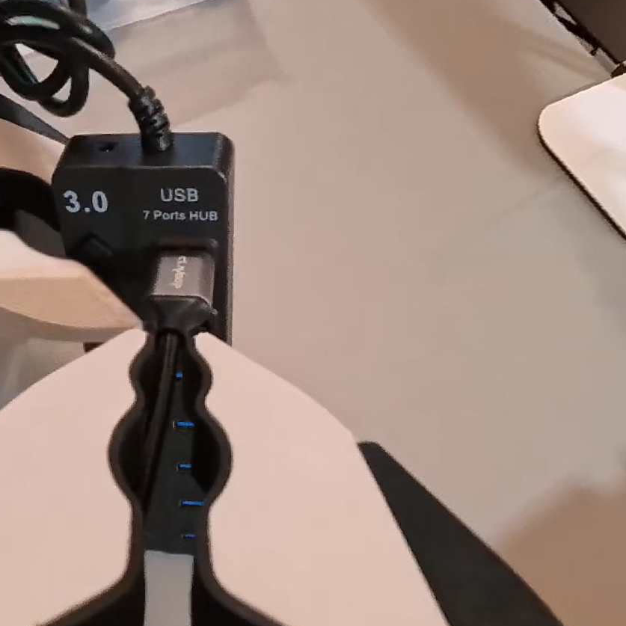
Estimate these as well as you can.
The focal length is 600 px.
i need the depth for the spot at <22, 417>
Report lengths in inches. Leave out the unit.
3.5
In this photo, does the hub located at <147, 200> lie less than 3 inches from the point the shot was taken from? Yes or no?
No
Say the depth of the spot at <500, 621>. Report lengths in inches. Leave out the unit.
2.9
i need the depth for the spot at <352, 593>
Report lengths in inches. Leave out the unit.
2.8
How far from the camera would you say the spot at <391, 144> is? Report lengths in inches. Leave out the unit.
16.7
